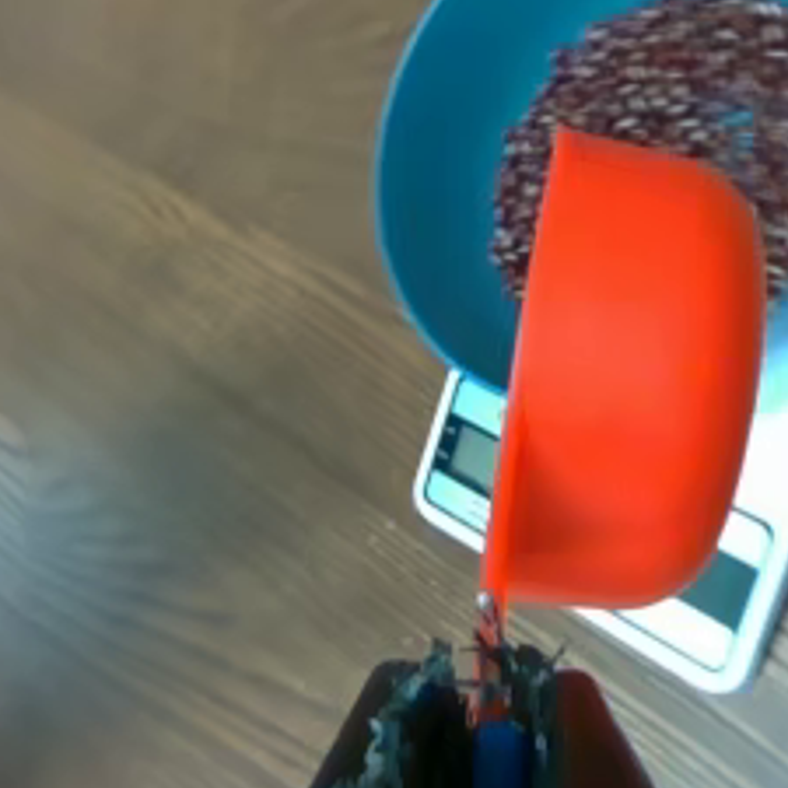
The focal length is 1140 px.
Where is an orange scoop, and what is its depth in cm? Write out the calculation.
Pixel: (642, 309)
Opposite edges: (597, 602), (670, 160)
Span in the image = √((670 - 597)² + (602 - 160)²) = 448 px
Actual span ≈ 5.3 cm
Depth = focal length · actual span / span in the image = 1140 · 5.3 / 448 = 13.5 cm
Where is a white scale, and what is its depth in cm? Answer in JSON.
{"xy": [695, 632], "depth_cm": 38.4}
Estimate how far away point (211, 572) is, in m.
0.53
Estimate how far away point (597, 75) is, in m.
0.40
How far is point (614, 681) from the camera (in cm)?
41.5
